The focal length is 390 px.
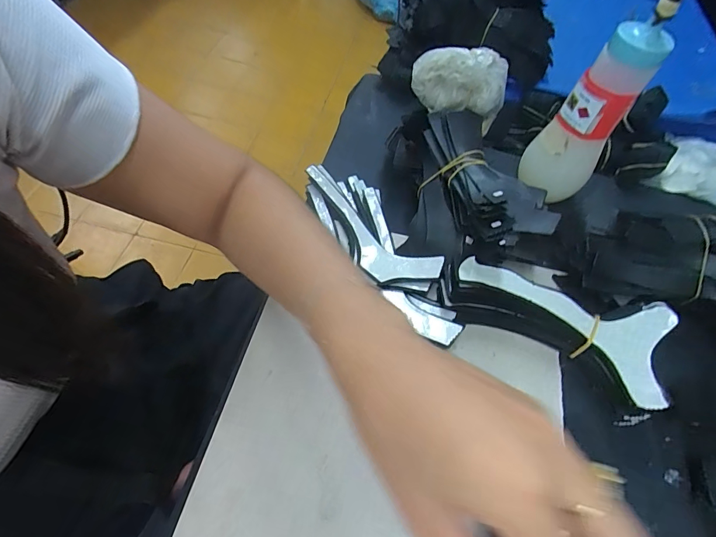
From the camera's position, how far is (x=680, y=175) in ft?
1.569

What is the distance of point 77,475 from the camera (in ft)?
1.056

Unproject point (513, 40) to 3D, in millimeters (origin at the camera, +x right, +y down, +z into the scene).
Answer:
(201, -295, 506)

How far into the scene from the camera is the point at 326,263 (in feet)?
0.808

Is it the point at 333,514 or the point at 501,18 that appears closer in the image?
the point at 333,514

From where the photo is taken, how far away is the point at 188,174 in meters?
0.261

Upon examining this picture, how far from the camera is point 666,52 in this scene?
1.032ft

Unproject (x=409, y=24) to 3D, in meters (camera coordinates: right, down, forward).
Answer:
(0.074, -0.348, 0.560)

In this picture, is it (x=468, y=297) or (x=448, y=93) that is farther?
(x=448, y=93)

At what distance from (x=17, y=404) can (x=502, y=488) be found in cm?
25.0

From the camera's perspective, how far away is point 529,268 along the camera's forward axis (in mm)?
402

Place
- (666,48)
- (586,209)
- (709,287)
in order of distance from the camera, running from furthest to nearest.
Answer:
(586,209)
(709,287)
(666,48)

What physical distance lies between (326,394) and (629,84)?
37.0 cm

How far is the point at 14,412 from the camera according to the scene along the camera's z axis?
216 millimetres

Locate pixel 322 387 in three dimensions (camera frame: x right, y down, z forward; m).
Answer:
(-0.030, 0.098, 0.323)

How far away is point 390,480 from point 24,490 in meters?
0.326

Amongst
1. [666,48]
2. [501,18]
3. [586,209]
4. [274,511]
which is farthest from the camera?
[501,18]

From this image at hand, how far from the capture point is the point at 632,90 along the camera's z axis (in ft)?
1.129

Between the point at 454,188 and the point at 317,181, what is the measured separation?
147mm

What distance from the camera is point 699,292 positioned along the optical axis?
0.348 meters

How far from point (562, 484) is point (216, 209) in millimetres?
250

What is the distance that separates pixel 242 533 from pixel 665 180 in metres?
0.579

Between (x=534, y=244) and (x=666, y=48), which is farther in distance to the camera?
(x=534, y=244)
